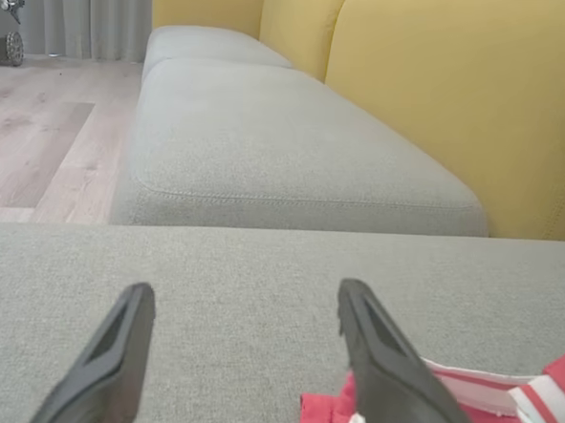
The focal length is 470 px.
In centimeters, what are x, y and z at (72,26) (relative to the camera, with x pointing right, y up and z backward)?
(-152.9, 135.0, -338.7)

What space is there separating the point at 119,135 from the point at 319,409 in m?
1.831

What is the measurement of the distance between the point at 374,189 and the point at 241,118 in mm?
295

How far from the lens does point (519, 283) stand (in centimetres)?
41.0

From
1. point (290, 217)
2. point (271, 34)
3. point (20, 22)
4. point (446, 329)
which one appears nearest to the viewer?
point (446, 329)

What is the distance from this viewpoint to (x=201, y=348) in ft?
0.910

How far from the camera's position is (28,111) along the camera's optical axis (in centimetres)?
202.9

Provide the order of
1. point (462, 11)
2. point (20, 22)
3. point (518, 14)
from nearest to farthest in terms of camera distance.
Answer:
point (518, 14) < point (462, 11) < point (20, 22)

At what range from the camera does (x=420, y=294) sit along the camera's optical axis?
1.211ft

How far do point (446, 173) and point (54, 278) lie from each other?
67.4 centimetres

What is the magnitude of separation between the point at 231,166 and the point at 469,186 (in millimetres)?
439

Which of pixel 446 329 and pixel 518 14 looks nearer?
pixel 446 329

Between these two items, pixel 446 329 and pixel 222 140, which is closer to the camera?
pixel 446 329

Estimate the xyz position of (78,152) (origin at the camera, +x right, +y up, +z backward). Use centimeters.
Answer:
(-72.9, 21.4, -164.3)

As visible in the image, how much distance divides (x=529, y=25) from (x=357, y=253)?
1.860 feet

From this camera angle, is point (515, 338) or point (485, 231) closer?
point (515, 338)

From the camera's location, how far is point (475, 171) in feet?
2.767

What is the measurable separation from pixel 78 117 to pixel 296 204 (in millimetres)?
1699

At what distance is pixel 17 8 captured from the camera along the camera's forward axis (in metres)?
2.895

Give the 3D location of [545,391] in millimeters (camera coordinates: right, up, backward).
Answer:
(96, -66, -172)

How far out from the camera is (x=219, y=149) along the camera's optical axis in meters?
0.706

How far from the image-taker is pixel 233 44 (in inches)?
82.39

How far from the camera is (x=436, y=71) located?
39.38 inches
